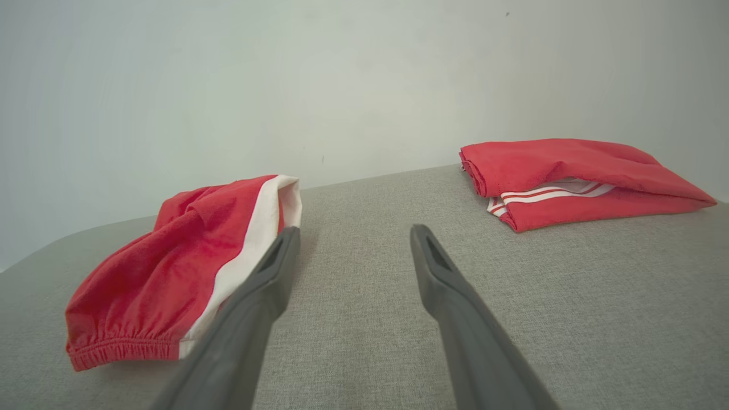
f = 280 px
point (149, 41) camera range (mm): 524
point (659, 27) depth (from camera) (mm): 481
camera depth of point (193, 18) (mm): 507
